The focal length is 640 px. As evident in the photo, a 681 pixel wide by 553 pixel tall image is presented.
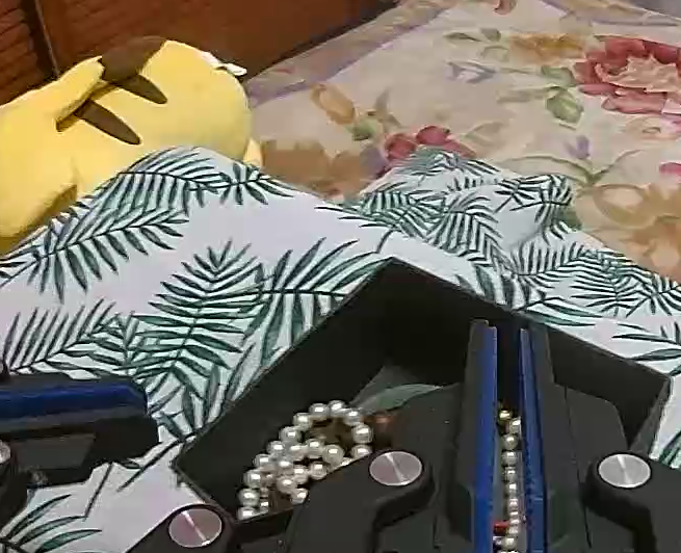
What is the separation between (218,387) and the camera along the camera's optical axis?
314 mm

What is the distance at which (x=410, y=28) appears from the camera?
1.163 m

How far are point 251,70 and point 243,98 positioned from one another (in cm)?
43.7

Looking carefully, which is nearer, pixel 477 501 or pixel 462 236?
pixel 477 501

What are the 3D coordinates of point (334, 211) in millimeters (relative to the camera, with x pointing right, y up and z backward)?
(-4, 39, -390)

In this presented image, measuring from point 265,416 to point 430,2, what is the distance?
1.202 meters

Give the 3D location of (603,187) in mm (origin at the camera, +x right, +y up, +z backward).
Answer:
(339, 113, -774)

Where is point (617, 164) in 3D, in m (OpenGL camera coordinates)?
(0.376, 0.150, -0.809)

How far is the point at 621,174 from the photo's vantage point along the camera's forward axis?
0.789 meters

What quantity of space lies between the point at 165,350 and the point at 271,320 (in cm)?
6.2

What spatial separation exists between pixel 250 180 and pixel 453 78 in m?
0.713

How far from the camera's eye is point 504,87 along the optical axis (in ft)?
3.354

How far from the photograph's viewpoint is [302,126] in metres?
0.917

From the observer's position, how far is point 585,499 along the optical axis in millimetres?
76

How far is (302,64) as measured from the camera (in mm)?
1079

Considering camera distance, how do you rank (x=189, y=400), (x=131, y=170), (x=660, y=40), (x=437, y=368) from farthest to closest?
1. (x=660, y=40)
2. (x=131, y=170)
3. (x=189, y=400)
4. (x=437, y=368)

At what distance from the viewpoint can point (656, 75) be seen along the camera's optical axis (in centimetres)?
98.0

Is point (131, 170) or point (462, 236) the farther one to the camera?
point (462, 236)

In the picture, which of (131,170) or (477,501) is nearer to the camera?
(477,501)

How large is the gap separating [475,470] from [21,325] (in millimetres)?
368

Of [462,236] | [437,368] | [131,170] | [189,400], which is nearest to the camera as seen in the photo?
[437,368]

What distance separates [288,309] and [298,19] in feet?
3.374

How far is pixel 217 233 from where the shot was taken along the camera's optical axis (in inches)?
15.80
